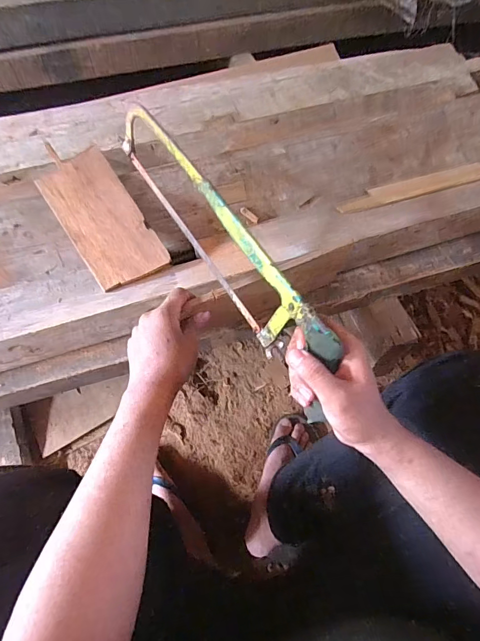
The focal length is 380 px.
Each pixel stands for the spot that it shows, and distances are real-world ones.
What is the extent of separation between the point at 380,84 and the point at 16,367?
2.854 feet

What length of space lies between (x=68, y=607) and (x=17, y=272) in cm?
48.6

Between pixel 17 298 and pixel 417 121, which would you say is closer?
pixel 17 298

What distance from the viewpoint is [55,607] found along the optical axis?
264 mm

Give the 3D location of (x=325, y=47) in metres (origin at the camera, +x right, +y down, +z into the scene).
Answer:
(0.234, -0.746, 1.029)

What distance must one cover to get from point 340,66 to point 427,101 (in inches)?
8.35

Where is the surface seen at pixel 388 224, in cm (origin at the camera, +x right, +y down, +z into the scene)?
(24.0, -15.5, 60.6)

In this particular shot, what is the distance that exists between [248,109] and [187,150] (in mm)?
203

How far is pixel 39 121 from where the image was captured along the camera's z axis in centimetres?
77.9

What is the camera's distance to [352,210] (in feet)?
2.162

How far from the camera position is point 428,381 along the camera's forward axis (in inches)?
18.24

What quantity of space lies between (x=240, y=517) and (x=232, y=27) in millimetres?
1165

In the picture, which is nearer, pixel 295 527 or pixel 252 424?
pixel 295 527

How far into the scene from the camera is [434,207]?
64.9cm

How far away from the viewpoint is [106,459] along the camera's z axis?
34.1 cm

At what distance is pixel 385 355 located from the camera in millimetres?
634

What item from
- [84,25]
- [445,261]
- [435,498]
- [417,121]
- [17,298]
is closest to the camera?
[435,498]

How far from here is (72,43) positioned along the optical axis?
0.904m

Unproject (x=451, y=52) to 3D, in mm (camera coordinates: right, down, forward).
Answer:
(471, -597, 837)

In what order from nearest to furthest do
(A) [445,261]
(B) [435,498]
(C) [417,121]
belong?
(B) [435,498] < (A) [445,261] < (C) [417,121]

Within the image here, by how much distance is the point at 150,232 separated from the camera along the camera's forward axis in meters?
0.560

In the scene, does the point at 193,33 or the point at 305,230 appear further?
the point at 193,33

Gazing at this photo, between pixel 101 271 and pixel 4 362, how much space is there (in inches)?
6.97
